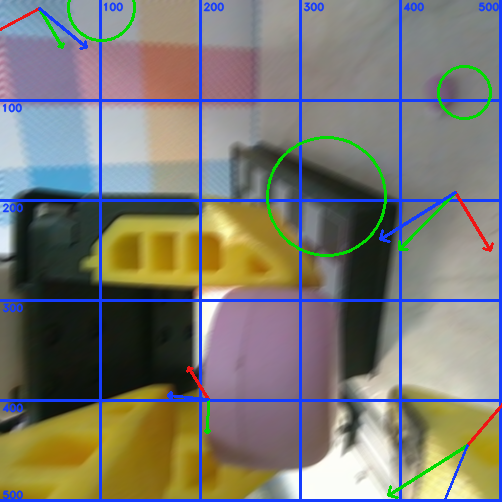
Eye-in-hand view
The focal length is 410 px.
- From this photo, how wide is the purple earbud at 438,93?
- Around 1.8 centimetres, I'd say.
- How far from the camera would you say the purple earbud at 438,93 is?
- Its depth is about 26.8 centimetres.
